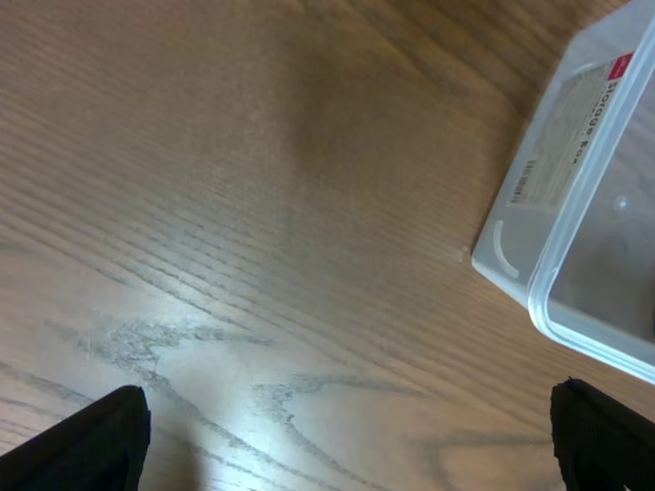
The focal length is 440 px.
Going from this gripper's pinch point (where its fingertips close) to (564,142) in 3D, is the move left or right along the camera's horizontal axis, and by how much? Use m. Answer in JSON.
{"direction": "right", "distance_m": 0.113}

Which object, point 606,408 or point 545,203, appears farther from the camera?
point 545,203

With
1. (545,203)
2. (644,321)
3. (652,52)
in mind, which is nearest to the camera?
(652,52)

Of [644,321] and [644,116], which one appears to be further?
[644,321]

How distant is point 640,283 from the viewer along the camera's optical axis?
0.293 meters

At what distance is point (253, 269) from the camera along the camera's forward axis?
0.267 meters

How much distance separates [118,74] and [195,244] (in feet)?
0.325

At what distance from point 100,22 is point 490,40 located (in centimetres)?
21.7

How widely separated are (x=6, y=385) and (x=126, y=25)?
8.29 inches

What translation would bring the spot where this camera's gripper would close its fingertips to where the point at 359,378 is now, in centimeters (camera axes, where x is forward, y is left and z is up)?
(19.0, -1.4, -5.2)

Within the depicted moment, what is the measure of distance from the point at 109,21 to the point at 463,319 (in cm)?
26.6

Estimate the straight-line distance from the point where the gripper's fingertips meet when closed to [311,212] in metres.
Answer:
0.179

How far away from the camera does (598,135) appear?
7.02 inches

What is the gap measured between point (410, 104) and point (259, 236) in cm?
11.8

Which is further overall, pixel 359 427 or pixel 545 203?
pixel 359 427

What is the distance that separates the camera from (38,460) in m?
0.066

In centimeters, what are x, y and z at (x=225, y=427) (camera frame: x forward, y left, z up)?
(28.1, 6.3, -11.3)

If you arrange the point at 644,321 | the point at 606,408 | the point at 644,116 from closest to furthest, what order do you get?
the point at 606,408 < the point at 644,116 < the point at 644,321

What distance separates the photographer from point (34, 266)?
10.09 inches

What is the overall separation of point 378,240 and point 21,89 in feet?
0.680

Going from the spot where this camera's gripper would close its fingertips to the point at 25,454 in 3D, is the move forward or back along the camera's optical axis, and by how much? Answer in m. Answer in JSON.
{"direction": "back", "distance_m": 0.029}

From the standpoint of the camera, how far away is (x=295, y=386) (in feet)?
0.923

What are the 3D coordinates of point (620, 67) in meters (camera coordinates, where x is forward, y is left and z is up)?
(0.191, -0.134, 0.082)

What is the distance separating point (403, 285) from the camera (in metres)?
0.278

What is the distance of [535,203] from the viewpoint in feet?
0.709

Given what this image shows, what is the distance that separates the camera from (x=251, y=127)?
10.03 inches

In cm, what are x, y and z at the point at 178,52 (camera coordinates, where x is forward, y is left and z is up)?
(24.5, 8.0, 10.4)
